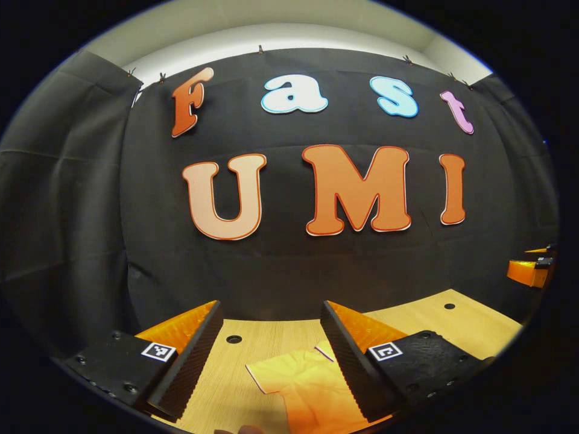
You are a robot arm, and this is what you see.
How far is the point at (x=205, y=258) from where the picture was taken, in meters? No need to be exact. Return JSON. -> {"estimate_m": 0.66}
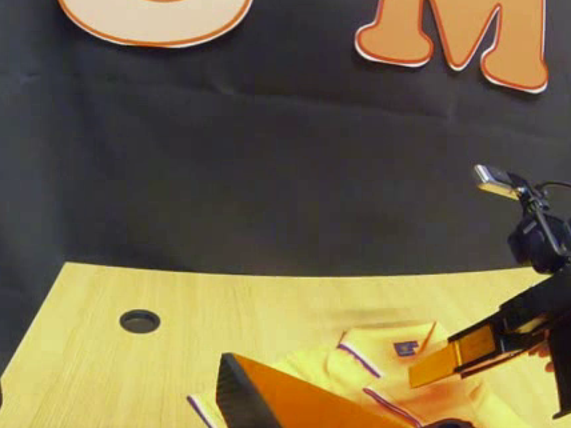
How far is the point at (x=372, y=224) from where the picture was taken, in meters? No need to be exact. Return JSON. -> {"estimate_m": 0.73}
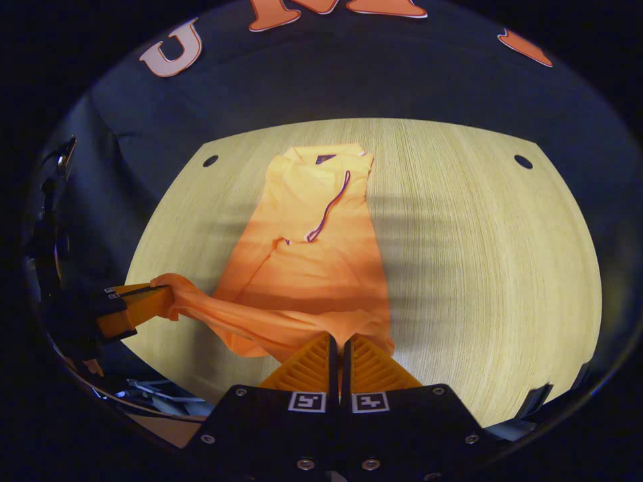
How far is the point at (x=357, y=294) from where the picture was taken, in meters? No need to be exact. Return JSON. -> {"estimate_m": 0.27}
